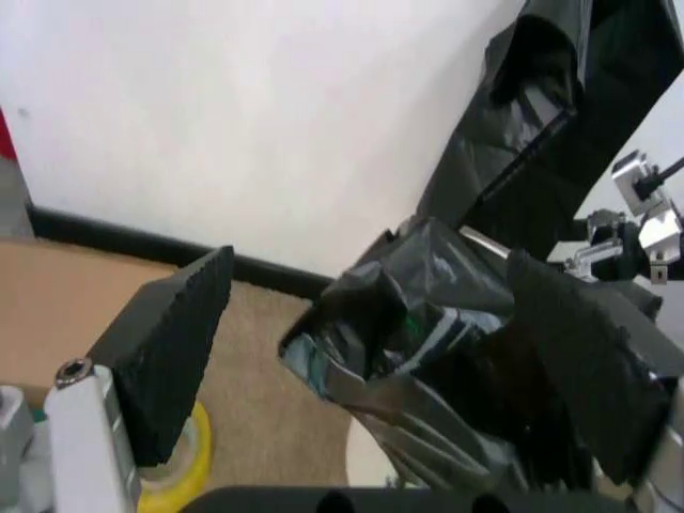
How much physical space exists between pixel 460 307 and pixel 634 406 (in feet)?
0.63

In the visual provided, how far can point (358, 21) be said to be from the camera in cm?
45.6

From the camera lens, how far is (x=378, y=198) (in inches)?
23.19

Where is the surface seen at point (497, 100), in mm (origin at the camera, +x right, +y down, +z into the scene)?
(205, -158, 450)

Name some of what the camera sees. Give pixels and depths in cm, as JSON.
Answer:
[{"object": "bag", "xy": [449, 321], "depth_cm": 25.9}]

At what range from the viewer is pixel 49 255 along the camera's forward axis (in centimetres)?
54.9

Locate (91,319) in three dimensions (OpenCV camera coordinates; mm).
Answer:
(-371, 64, 505)

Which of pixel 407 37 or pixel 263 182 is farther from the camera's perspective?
pixel 263 182

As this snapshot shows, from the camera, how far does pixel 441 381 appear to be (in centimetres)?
27.1

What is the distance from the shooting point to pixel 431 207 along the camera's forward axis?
552 mm

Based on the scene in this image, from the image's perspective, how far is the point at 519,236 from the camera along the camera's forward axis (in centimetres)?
57.6

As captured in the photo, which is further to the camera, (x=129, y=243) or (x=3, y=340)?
(x=129, y=243)

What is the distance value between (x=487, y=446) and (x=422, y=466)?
0.05 m

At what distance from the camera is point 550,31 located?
365 millimetres

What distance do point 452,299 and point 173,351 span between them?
22.2 cm

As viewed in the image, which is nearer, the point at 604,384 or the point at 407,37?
the point at 604,384

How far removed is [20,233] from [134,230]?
0.21m

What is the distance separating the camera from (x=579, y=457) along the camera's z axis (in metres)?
0.27
